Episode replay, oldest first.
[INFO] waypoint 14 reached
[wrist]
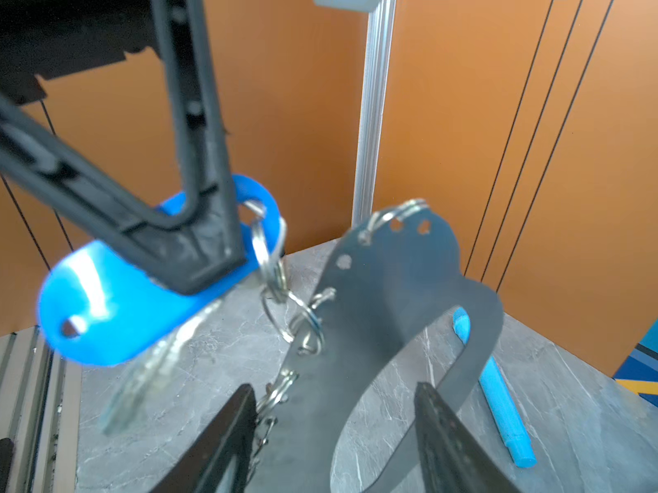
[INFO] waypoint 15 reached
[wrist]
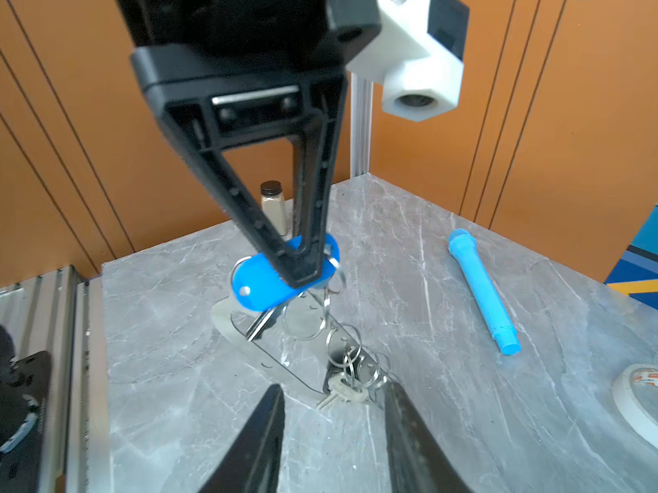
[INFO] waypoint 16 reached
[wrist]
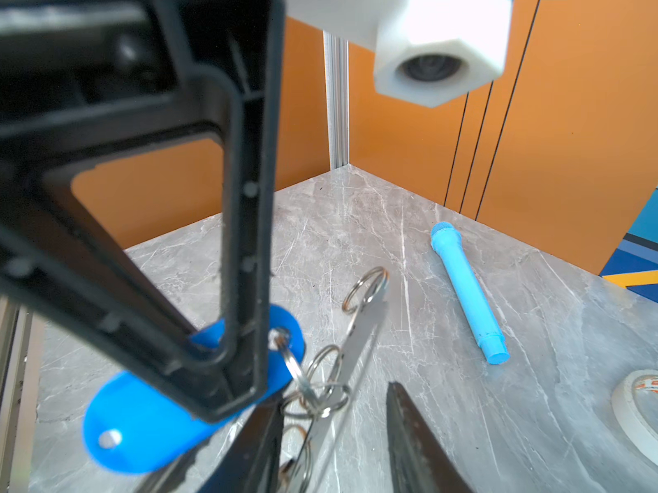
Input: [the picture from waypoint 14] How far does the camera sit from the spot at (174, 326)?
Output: 5.9 cm
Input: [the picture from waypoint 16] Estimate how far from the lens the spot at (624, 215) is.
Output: 37.8 cm
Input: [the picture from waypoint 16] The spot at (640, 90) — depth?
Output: 32.4 cm
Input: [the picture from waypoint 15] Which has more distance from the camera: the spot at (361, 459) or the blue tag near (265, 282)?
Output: The spot at (361, 459)
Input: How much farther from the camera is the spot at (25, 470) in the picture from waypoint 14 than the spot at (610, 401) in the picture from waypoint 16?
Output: 4.7 cm
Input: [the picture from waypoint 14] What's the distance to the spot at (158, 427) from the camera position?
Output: 37.3 cm
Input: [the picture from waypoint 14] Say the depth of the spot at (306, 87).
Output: 60.8 cm
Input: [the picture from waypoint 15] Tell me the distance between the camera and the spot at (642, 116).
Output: 36.9 cm
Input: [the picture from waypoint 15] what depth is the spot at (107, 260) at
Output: 58.7 cm
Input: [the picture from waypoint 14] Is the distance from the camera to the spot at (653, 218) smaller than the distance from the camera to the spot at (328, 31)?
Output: Yes
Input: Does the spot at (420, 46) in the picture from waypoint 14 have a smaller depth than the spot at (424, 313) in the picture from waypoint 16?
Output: No
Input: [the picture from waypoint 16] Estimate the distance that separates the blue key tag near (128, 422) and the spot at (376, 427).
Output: 28.2 cm
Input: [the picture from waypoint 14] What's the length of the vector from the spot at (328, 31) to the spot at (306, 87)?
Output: 11.6 cm
